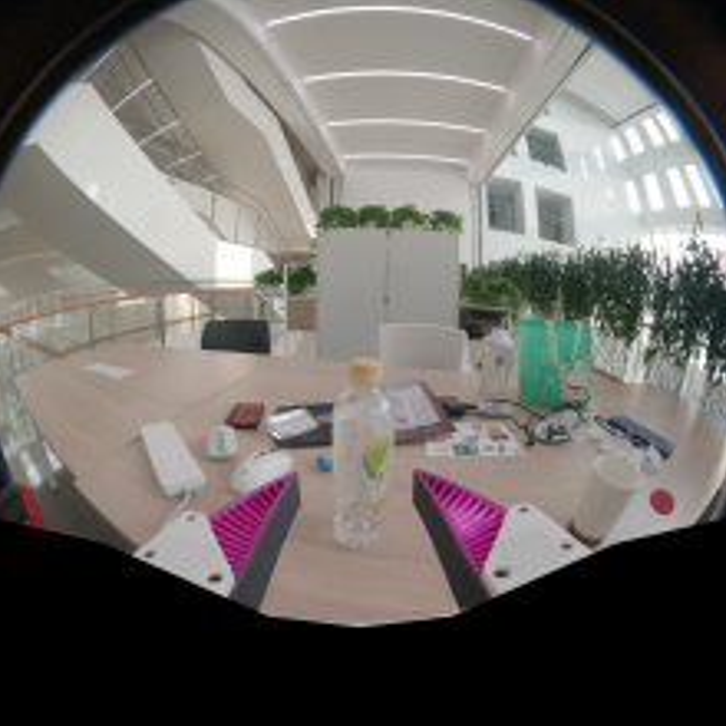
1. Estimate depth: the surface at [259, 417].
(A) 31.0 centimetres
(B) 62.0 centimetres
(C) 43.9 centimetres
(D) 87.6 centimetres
(B)
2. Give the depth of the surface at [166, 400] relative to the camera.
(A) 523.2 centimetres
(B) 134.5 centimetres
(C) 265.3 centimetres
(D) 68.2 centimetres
(D)
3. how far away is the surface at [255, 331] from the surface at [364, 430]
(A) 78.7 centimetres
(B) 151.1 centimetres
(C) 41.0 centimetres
(B)
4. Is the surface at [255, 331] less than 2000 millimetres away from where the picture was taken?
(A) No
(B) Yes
(B)
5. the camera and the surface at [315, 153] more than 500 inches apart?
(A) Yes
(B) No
(B)
